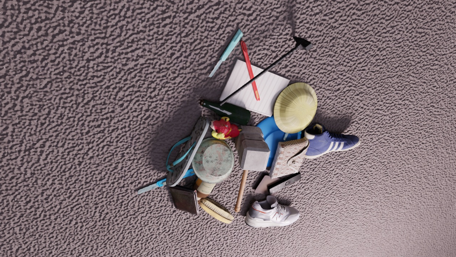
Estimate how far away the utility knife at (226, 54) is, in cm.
97.8
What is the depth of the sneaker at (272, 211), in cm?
133.2
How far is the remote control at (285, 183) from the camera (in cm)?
131.8
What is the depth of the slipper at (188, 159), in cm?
104.9
